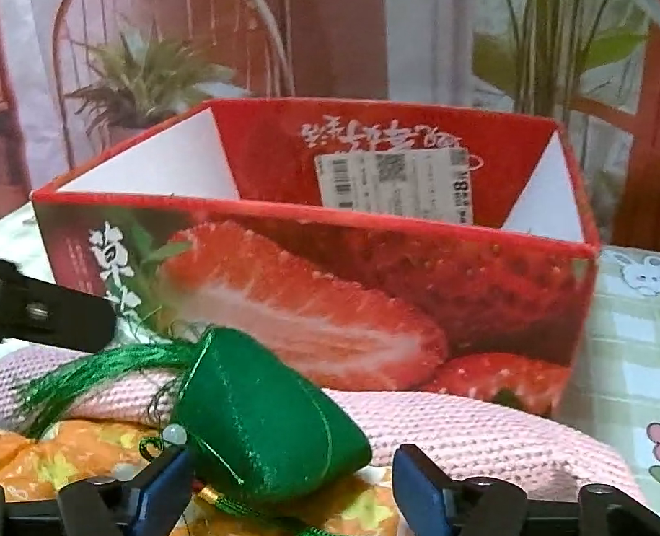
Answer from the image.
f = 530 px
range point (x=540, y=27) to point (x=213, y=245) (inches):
17.5
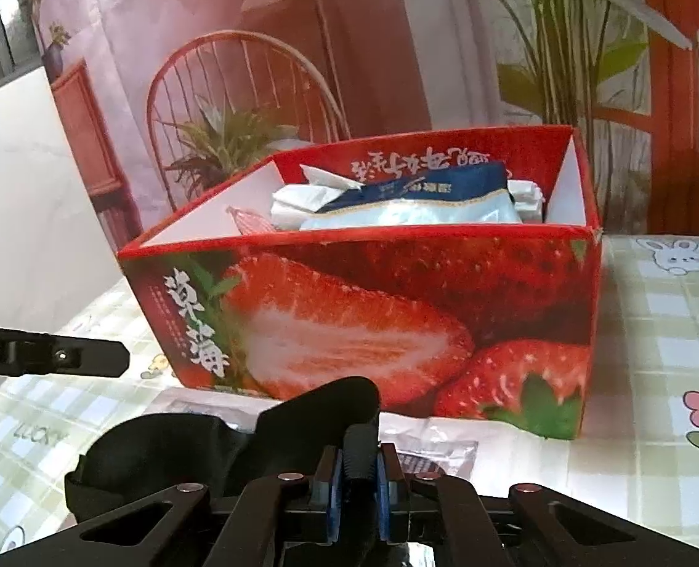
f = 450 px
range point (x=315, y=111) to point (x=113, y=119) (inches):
18.7
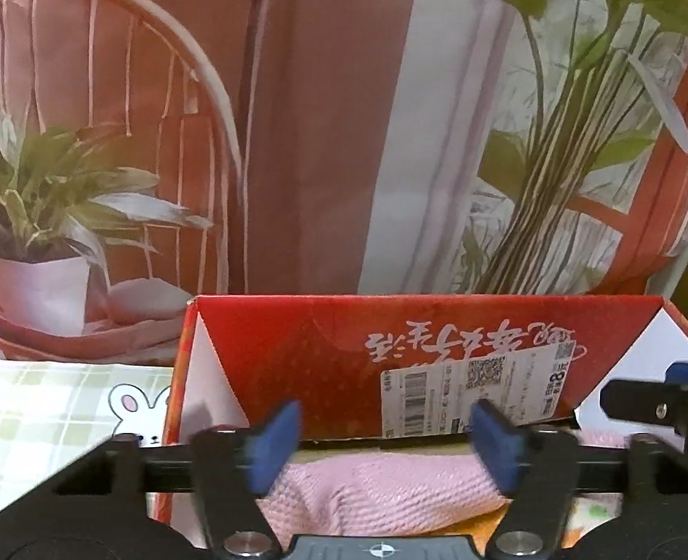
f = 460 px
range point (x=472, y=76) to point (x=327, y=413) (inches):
10.5
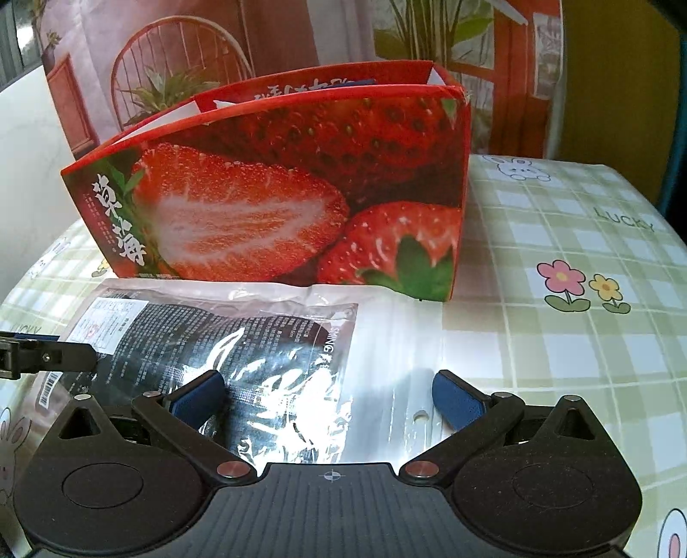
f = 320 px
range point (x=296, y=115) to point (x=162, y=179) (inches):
3.9
